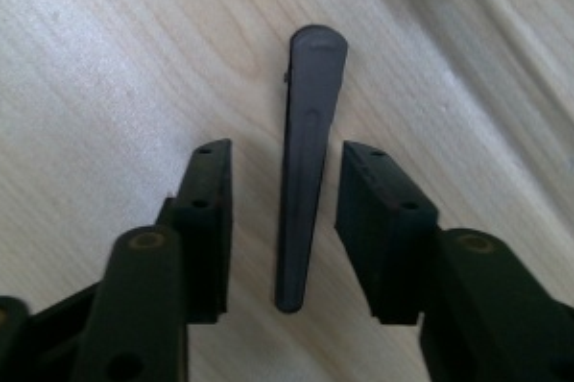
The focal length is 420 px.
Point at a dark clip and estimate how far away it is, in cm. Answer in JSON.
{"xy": [313, 77], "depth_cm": 9.9}
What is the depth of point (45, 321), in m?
0.063
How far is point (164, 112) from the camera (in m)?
0.111
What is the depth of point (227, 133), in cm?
11.2
